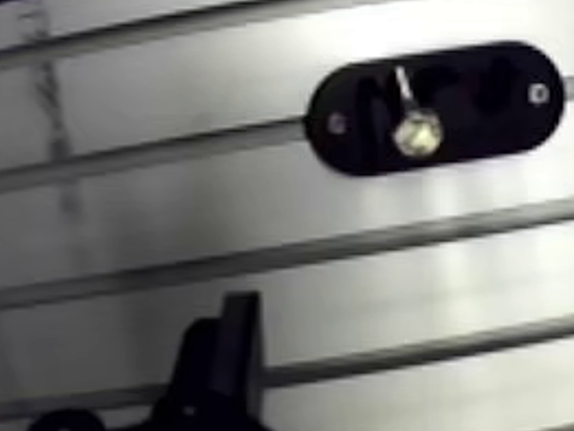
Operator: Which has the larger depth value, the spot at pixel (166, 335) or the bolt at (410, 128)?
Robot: The spot at pixel (166, 335).
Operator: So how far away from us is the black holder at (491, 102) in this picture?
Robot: I'd estimate 32.1 cm.
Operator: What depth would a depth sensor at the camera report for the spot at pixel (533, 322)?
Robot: About 34.9 cm.
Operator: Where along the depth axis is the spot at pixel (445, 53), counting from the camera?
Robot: I'd estimate 32.5 cm.
